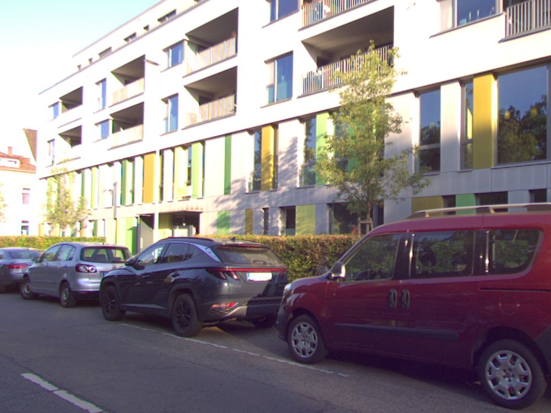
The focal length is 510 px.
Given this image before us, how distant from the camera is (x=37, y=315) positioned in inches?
405

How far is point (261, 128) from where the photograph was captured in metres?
24.1

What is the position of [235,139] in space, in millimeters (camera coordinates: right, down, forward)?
(-1888, -3199, 25681)

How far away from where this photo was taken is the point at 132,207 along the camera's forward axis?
33.7 m

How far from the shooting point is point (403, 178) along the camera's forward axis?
17759 millimetres

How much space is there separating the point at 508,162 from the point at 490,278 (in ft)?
37.8

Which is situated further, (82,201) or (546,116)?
(82,201)

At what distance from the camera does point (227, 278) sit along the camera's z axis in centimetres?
820

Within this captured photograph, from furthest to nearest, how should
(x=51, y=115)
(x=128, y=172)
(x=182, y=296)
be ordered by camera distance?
(x=51, y=115) > (x=128, y=172) > (x=182, y=296)

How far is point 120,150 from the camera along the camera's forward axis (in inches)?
1375

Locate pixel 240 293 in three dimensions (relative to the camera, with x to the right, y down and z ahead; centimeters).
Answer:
(-54, 134, 822)

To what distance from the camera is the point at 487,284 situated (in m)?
4.61

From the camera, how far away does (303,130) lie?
73.9ft

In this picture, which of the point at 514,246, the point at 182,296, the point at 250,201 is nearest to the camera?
the point at 514,246

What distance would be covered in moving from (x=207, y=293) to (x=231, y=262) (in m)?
0.60

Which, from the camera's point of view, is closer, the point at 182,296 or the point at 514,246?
the point at 514,246

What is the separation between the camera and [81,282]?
1262 centimetres

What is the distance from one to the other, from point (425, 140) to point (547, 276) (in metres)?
13.7

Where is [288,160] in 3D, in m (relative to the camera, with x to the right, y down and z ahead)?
(0.62, -1.94, 22.57)

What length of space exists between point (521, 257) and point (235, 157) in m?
21.7

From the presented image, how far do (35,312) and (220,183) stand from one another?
1610cm

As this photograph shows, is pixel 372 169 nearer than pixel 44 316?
No

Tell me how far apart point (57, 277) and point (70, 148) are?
101 feet
